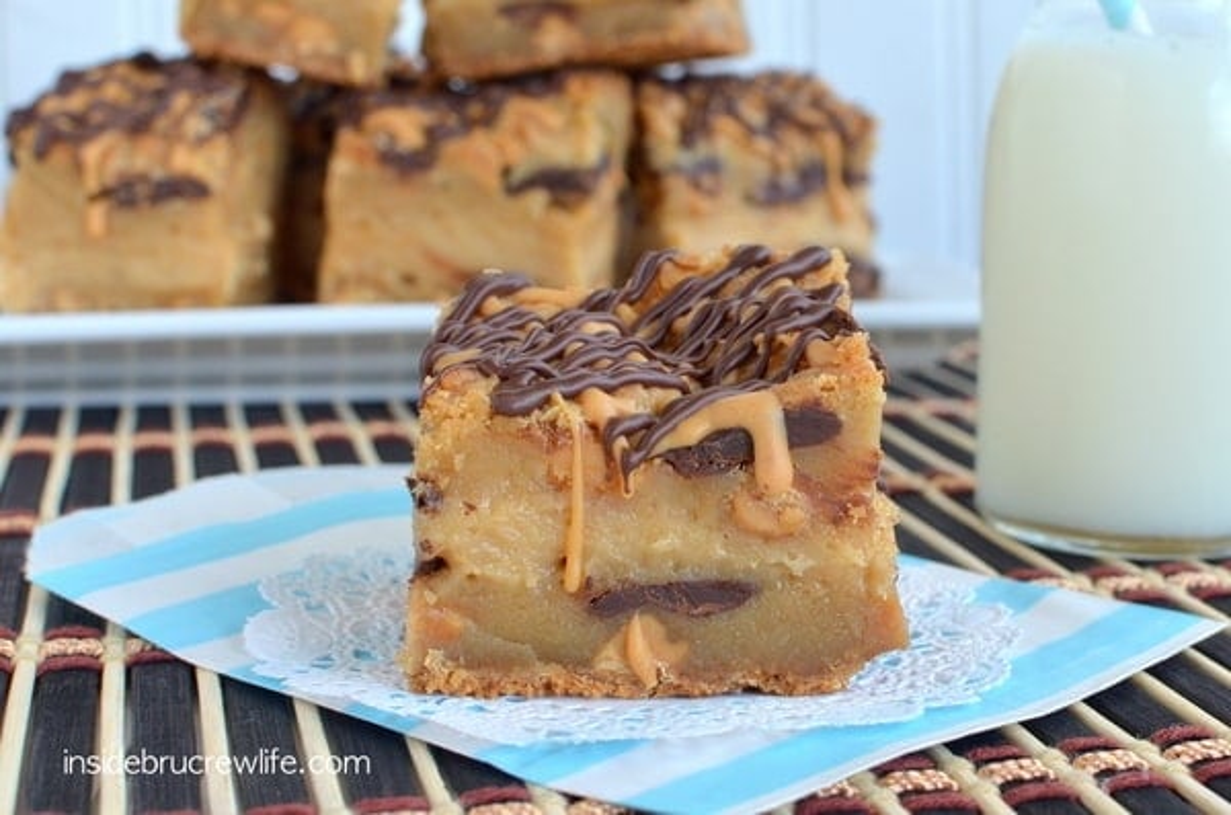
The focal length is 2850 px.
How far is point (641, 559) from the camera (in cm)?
37.6
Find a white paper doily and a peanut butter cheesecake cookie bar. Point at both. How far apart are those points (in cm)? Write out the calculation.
White paper doily: pixel (368, 639), depth: about 39.2 cm
Peanut butter cheesecake cookie bar: pixel (651, 483), depth: about 37.4 cm
Difference in the image plane: about 4.4 cm
Depth difference = 39.2 - 37.4 = 1.8 cm
Straight-line distance = sqrt(difference in the image plane^2 + depth difference^2) = sqrt(4.4^2 + 1.8^2) = 4.8 cm
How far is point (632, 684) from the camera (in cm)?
37.7
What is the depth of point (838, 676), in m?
0.378
